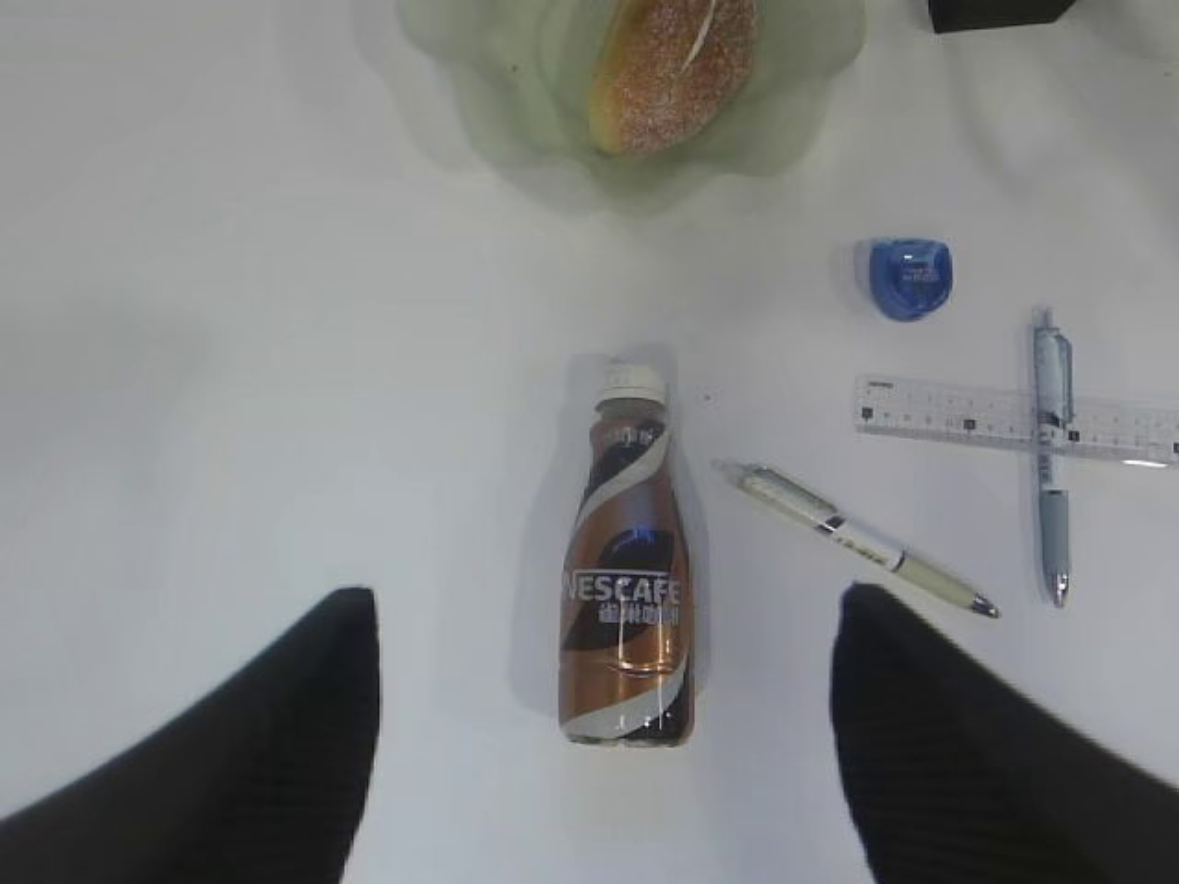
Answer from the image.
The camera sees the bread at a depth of 41.1 cm.
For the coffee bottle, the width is 5.1 cm.
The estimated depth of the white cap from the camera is 41.0 cm.
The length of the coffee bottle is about 16.2 cm.
